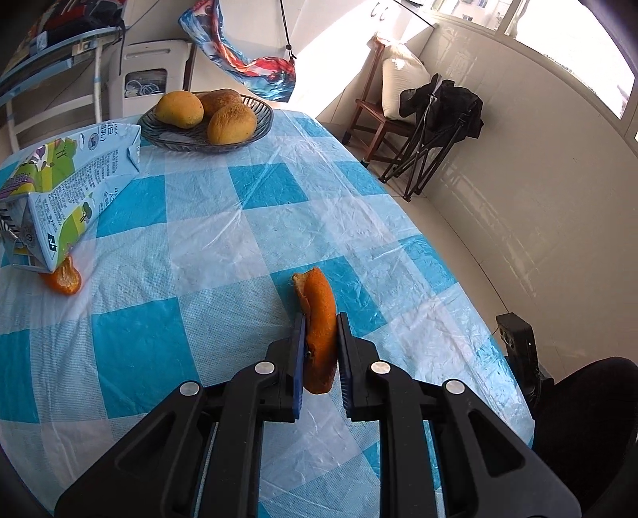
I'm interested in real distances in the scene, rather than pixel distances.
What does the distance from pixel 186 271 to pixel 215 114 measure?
0.16 metres

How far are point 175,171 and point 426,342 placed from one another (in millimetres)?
229

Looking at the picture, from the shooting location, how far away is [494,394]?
12.8 centimetres

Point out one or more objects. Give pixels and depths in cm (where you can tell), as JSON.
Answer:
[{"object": "milk carton", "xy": [60, 187]}, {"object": "crinkled blue-checked tablecloth", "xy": [223, 223], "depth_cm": 15.4}]

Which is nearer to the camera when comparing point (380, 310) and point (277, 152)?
point (380, 310)

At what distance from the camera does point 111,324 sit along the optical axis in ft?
0.29

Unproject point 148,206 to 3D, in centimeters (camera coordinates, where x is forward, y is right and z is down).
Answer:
(14.0, -11.8, -3.7)

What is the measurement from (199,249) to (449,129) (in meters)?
1.08

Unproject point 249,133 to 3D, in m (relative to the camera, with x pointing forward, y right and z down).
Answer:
(0.203, -0.064, -0.118)

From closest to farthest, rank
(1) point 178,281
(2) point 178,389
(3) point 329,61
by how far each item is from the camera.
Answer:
(2) point 178,389, (1) point 178,281, (3) point 329,61

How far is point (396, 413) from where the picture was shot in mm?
56

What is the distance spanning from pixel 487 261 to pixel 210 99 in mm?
1278

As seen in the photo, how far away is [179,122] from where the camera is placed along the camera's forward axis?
193 millimetres

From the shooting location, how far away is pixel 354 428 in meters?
0.10

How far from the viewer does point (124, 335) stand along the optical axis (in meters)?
0.09

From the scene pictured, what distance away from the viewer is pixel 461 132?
0.83m

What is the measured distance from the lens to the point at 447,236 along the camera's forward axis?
1.08 metres

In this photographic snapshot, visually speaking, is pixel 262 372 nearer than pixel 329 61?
Yes
